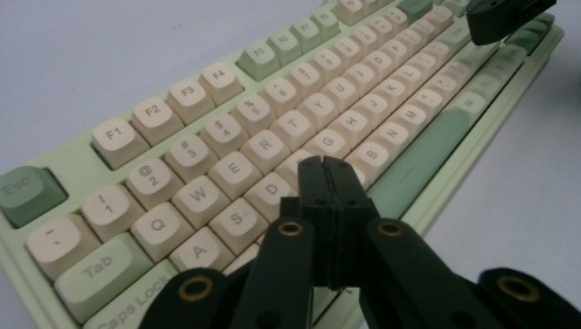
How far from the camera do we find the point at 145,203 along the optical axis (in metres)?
0.117

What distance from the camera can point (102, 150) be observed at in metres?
0.124

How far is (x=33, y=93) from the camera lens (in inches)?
7.30

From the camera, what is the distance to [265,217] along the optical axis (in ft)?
0.392

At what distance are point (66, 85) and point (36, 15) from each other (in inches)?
3.61

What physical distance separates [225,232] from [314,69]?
0.332 feet

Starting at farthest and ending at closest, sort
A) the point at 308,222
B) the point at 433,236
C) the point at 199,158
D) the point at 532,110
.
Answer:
the point at 532,110 > the point at 433,236 > the point at 199,158 > the point at 308,222

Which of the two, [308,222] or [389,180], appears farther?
[389,180]

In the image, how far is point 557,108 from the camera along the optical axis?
8.30 inches

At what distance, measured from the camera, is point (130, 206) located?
4.46 inches

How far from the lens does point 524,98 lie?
21.4cm

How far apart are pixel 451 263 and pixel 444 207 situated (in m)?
0.030

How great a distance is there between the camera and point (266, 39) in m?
0.175

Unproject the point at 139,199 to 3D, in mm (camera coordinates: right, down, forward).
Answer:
(-61, 14, 119)

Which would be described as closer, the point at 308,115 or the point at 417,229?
the point at 417,229

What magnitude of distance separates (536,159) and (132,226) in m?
0.226

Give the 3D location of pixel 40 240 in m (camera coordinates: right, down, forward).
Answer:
(-0.086, 0.026, 0.102)
